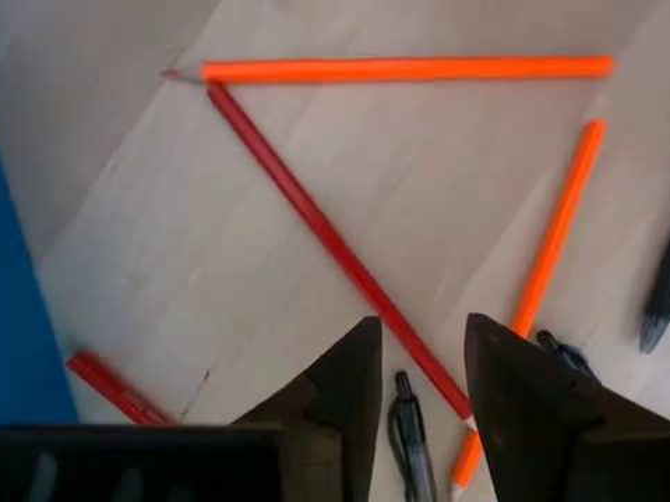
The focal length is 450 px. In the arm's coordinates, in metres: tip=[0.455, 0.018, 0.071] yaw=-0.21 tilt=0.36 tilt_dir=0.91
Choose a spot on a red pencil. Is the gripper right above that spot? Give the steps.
Red pencil: at (325, 239)
Where the gripper would land: (370, 300)
Gap right in the image ≈ -0.016 m
Gap up in the image ≈ 0.024 m
Image right, in the arm's axes = (cos(yaw), sin(yaw)) = (cos(-0.21), sin(-0.21)) = (0.978, -0.208)
Image up, in the arm's axes = (-sin(yaw), cos(yaw)) = (0.208, 0.978)
Move = gap right × image right + gap up × image up = -0.016 × (0.978, -0.208) + 0.024 × (0.208, 0.978) = (-0.011, 0.027) m
Goal = tip + move = (0.455, 0.018) + (-0.011, 0.027) = (0.444, 0.045) m
Length of the move = √((-0.011)² + 0.027²) = 0.029 m
Lined up (within 0.02 m)? 0.029 ≥ 0.02, so no
